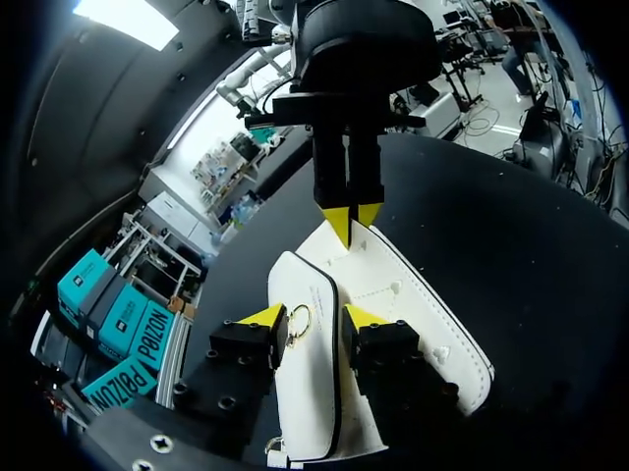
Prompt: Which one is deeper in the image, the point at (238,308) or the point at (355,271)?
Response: The point at (238,308)

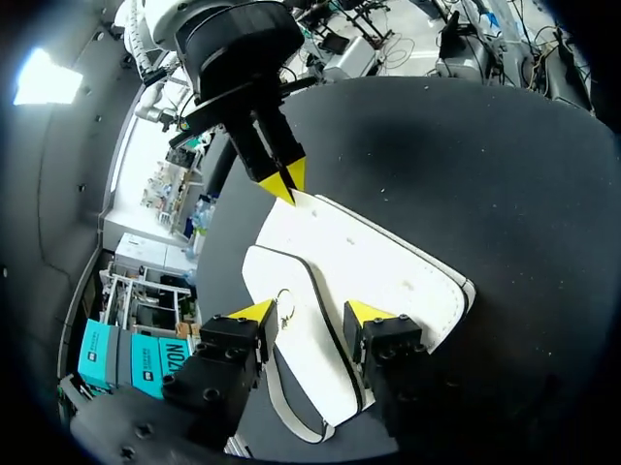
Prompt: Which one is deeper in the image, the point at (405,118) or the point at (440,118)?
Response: The point at (405,118)

